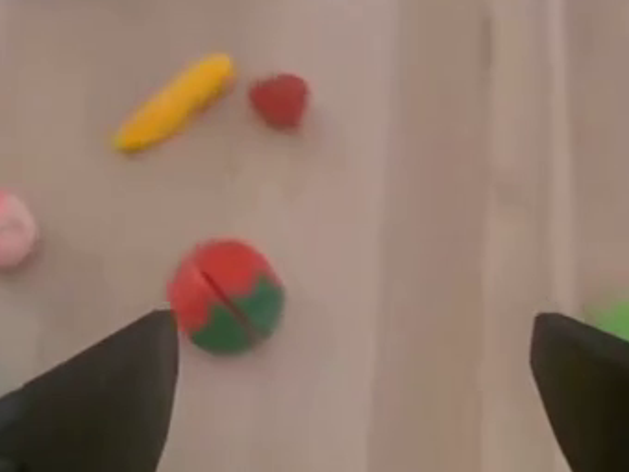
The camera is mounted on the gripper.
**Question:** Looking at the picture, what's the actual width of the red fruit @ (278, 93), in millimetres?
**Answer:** 25 millimetres

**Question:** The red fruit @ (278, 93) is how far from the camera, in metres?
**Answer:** 0.268 metres

